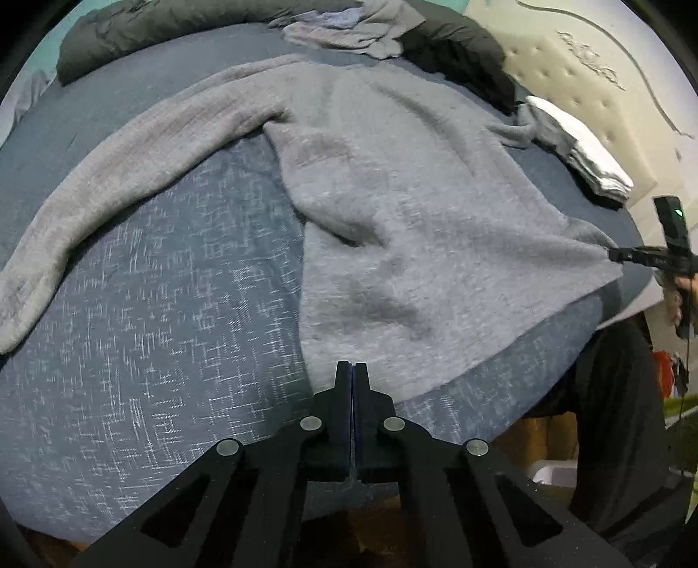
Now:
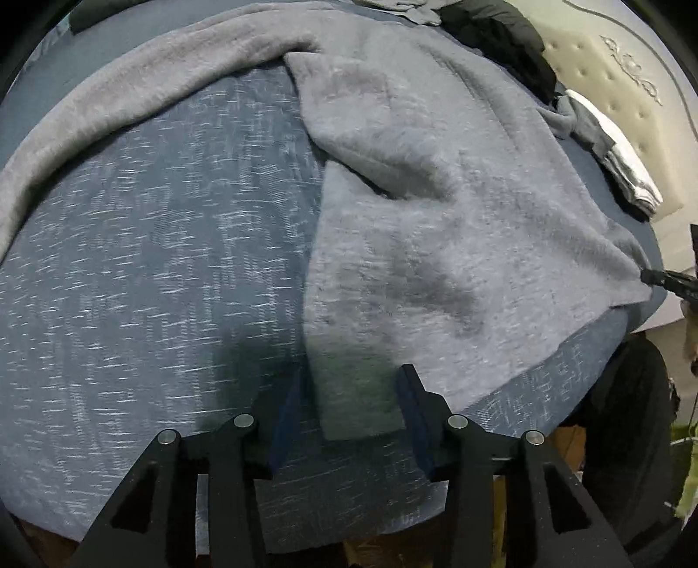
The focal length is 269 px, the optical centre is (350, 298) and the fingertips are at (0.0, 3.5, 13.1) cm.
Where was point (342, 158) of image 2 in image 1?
[316, 220]
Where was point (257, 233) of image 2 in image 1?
[262, 282]
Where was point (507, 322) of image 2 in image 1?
[459, 326]
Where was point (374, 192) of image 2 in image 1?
[342, 242]
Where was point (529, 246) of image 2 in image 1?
[477, 261]
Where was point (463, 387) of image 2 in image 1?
[422, 376]
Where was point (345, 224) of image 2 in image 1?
[319, 272]
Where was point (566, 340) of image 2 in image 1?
[523, 334]
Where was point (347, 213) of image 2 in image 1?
[319, 264]
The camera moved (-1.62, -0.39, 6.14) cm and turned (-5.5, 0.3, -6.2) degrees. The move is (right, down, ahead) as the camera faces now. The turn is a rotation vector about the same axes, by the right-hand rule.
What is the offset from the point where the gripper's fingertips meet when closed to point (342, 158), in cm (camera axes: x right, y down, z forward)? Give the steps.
Match in image 1: (316, 220)
Lens distortion: too large to triangulate
Depth ≈ 15.7 cm
Right of the camera ≈ -0.5 cm
Down from the camera ≈ -9.0 cm
Offset = (right, down, depth) − fingertips = (-0.5, -9.0, 15.7) − (0.0, 3.5, 13.1) = (-0.5, -12.5, 2.6) cm
If I closed now, would that point be between the fingertips? no
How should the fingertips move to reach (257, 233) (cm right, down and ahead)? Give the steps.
Match in image 1: (262, 282)
Lens distortion: too large to triangulate
Depth ≈ 13.9 cm
Right of the camera ≈ -5.1 cm
Down from the camera ≈ -3.6 cm
Offset = (right, down, depth) − fingertips = (-5.1, -3.6, 13.9) − (0.0, 3.5, 13.1) = (-5.1, -7.1, 0.8) cm
If I closed now, would that point be between the fingertips? no
